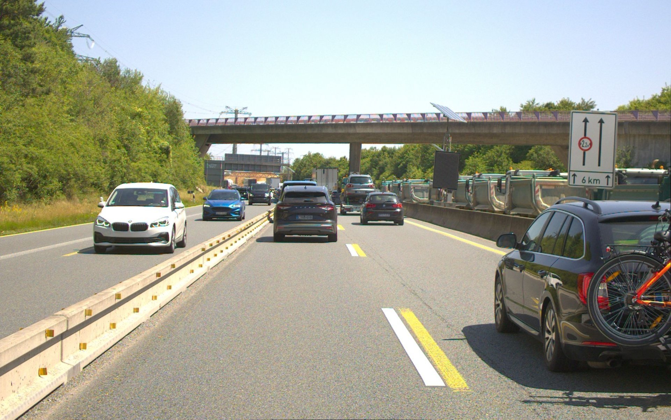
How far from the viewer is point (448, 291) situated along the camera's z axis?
704 inches

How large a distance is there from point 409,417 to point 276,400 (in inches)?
43.3

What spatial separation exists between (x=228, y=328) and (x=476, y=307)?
13.1 feet

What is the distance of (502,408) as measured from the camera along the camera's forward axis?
8345 mm

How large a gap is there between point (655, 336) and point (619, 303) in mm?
321

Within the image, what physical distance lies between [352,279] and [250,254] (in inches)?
280

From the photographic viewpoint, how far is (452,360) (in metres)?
10.7

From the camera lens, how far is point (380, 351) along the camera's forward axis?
11258mm

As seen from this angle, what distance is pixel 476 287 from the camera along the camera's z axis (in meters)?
18.8

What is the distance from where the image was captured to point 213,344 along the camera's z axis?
38.0ft

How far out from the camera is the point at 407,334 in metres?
12.5

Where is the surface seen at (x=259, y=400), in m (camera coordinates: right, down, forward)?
(-0.53, 1.39, 8.58)

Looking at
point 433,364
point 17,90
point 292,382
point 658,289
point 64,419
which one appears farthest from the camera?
point 17,90

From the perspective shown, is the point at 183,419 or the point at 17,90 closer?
the point at 183,419

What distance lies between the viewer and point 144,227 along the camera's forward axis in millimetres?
27601

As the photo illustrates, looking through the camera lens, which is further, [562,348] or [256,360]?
[256,360]

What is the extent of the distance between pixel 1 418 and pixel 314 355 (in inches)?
164

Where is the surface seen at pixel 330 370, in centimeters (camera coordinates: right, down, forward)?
(-2, 138, 1009)

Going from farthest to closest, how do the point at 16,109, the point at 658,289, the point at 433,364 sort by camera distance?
the point at 16,109
the point at 433,364
the point at 658,289

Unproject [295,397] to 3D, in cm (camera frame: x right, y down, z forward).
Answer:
(-28, 140, 881)

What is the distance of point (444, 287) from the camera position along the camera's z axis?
18.8m

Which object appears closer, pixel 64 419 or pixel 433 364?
pixel 64 419

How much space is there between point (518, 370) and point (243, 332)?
3413 mm
